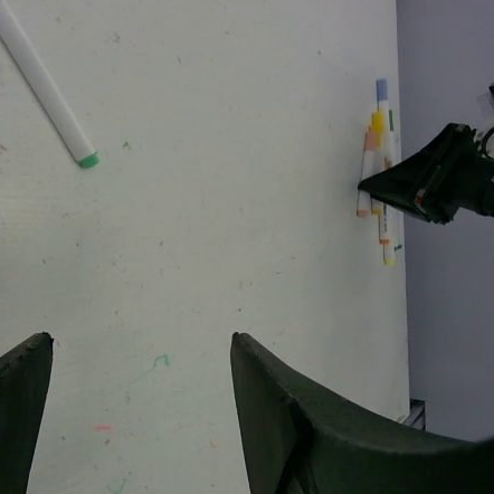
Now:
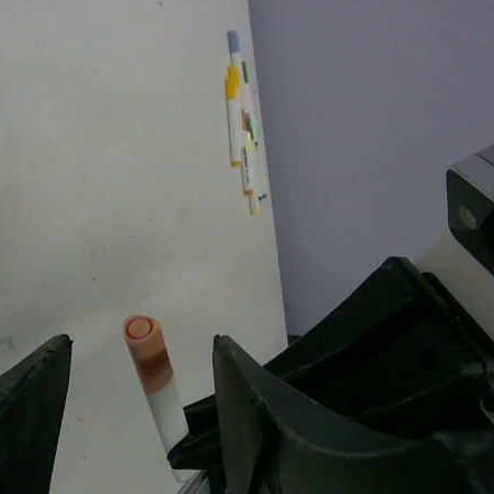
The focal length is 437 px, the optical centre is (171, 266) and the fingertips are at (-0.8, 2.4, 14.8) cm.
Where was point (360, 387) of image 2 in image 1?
out of view
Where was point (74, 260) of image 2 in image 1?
[225, 290]
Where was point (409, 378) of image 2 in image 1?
out of view
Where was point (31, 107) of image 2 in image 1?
[206, 144]
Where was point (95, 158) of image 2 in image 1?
[252, 195]
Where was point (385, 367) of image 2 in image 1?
out of view
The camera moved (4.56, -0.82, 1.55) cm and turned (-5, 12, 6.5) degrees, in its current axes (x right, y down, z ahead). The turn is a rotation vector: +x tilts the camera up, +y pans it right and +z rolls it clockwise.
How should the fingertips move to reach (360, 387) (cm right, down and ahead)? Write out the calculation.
In image 1: out of view, so can't triangulate
Depth ≈ 16.9 cm
Right of the camera = (x - centre x) × depth / focal length = (360 - 171) × 16.9 / 437 = 7.3 cm
Down from the camera = (y - centre y) × depth / focal length = (387 - 266) × 16.9 / 437 = 4.7 cm
From the fingertips = (right, down, depth) - fingertips = (7.3, 4.7, 16.9) - (-0.8, 2.4, 14.8) = (8.1, 2.3, 2.1) cm
Would closing now pinch that exact spot? no
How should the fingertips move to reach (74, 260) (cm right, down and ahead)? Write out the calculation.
In image 1: (225, 290)
Lens distortion: small
Without the rotation = (225, 290) rotated by (5, -12, -6.5) degrees = (133, 251)
Parallax in x = 133 - 74 = 59 px
Pixels from centre = 133 - 171 = -38 px
Depth = (focal length × move right - pixels from centre × move ahead) / parallax = (437 × 4.56 - (-38) × 1.55) / 59 = (1992.72 - (-58.9)) / 59 = 2051.62 / 59 = 34.8 cm
Right of the camera = (x - centre x) × depth / focal length = (74 - 171) × 34.8 / 437 = -7.7 cm
Down from the camera = (y - centre y) × depth / focal length = (260 - 266) × 34.8 / 437 = -0.5 cm
From the fingertips = (right, down, depth) - fingertips = (-7.7, -0.5, 34.8) - (-0.8, 2.4, 14.8) = (-6.9, -2.9, 20.0) cm
Would closing now pinch that exact spot? no
